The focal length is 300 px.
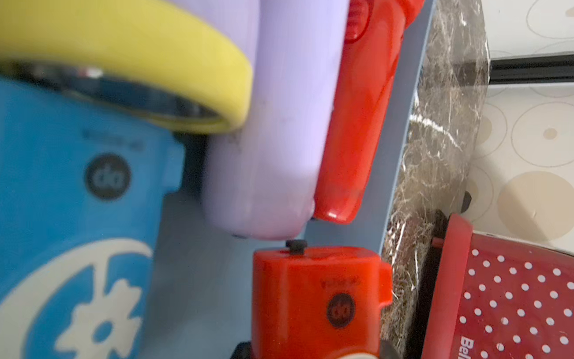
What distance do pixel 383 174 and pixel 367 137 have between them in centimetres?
2.6

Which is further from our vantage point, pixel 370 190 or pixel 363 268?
pixel 370 190

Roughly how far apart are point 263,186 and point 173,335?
0.064 meters

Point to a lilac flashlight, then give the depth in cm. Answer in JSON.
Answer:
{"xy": [257, 107], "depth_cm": 8.0}

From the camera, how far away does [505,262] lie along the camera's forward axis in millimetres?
290

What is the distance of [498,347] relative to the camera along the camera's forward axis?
0.898 ft

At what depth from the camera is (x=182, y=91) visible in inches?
2.09

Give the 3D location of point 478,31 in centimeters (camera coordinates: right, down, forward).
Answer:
(24.3, -17.6, 36.2)

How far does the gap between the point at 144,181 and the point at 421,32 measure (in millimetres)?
135

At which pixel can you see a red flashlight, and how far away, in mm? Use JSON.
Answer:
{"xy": [313, 291], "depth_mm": 71}

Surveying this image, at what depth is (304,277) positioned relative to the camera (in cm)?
7.1

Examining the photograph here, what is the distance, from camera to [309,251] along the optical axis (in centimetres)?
8.2

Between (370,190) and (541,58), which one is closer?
(370,190)

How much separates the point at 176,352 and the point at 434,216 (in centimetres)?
31.3

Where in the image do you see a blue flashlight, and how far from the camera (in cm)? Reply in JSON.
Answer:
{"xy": [29, 223], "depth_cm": 5.0}

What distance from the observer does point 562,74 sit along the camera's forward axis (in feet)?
1.428

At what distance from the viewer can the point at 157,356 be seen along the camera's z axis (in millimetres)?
104

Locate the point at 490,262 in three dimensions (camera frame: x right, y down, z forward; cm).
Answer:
(21.8, 8.4, 29.7)

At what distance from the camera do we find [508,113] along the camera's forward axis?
1.618ft

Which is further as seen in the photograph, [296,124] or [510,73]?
[510,73]
